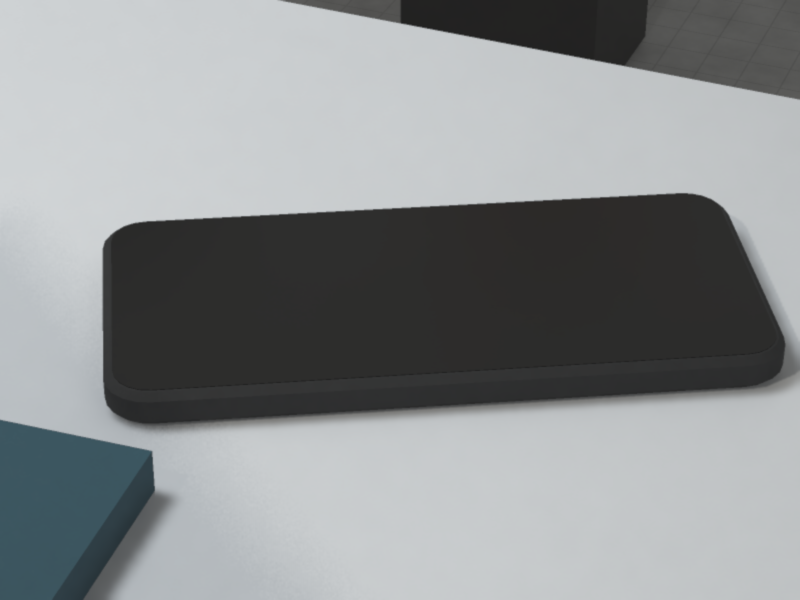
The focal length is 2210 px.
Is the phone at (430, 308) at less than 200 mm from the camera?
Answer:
no
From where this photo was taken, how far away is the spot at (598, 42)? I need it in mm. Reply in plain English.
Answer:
Estimated at 2100 mm.
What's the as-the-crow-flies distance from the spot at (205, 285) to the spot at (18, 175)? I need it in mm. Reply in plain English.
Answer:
Just about 79 mm.
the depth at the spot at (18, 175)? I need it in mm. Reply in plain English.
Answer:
Roughly 536 mm from the viewpoint.
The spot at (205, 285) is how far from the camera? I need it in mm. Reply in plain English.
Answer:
Maybe 481 mm.
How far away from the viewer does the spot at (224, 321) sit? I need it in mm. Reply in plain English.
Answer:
Maybe 470 mm.
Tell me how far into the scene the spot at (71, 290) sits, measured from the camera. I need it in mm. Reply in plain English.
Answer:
I'd estimate 494 mm.
